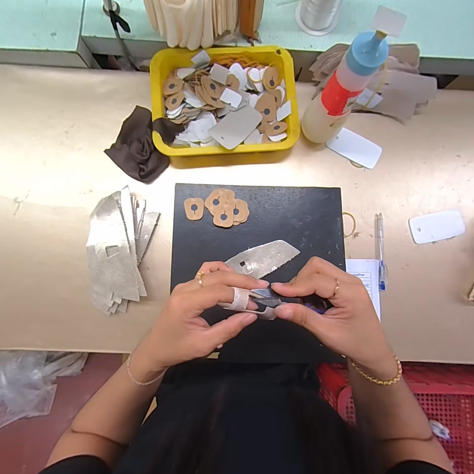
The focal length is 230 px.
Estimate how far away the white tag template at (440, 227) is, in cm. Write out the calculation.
Opposite edges: (410, 233), (463, 221)
Physical size across the line of sight ≈ 10.3 cm
Apparent size = √((463 − 410)² + (233 − 221)²) = 54 px
Depth = focal length × physical size ÷ apparent size = 230 × 10.3 ÷ 54 = 43.9 cm
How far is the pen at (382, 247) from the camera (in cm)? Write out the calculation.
Opposite edges: (379, 213), (383, 290)
Physical size across the line of sight ≈ 14.4 cm
Apparent size = √((383 − 379)² + (290 − 213)²) = 77 px
Depth = focal length × physical size ÷ apparent size = 230 × 14.4 ÷ 77 = 43.0 cm
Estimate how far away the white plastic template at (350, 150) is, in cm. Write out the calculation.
Opposite edges: (333, 137), (377, 161)
Physical size across the line of sight ≈ 9.7 cm
Apparent size = √((377 − 333)² + (161 − 137)²) = 50 px
Depth = focal length × physical size ÷ apparent size = 230 × 9.7 ÷ 50 = 44.6 cm
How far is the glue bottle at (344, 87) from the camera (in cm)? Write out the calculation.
Opposite edges: (382, 31), (308, 141)
Physical size across the line of sight ≈ 20.5 cm
Apparent size = √((382 − 308)² + (141 − 31)²) = 133 px
Depth = focal length × physical size ÷ apparent size = 230 × 20.5 ÷ 133 = 35.5 cm
